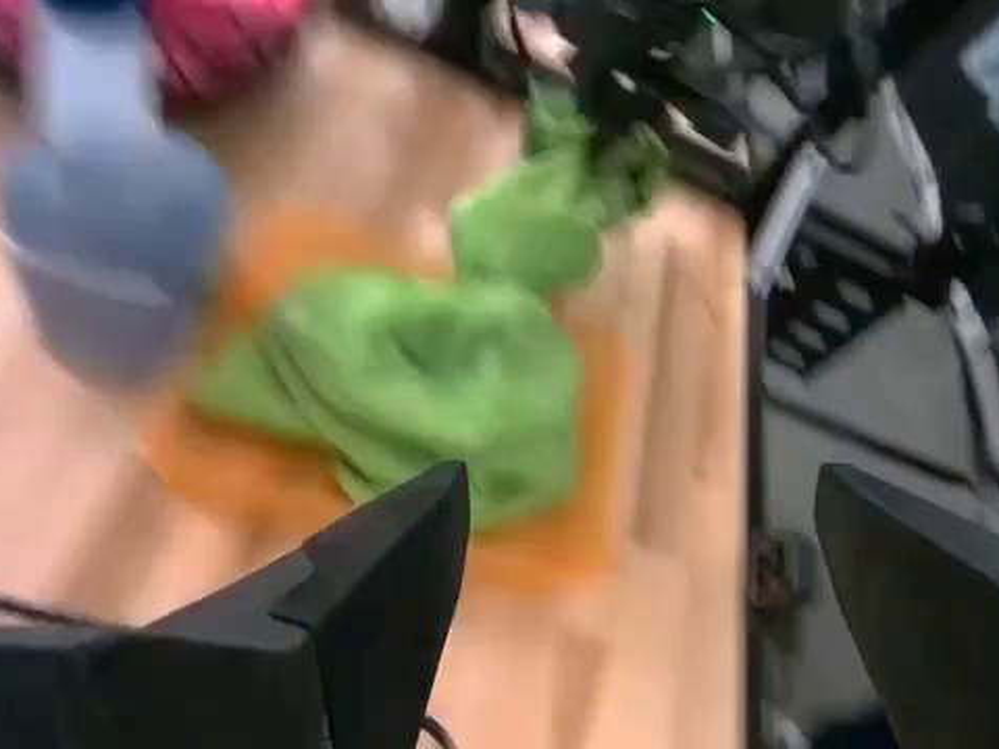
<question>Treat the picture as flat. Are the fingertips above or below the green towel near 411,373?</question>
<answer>below</answer>
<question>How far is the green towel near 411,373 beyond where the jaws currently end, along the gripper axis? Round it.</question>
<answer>27cm</answer>
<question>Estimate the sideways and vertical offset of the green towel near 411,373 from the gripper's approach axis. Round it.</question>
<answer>left: 11cm / down: 7cm</answer>
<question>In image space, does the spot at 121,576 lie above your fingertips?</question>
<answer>no</answer>
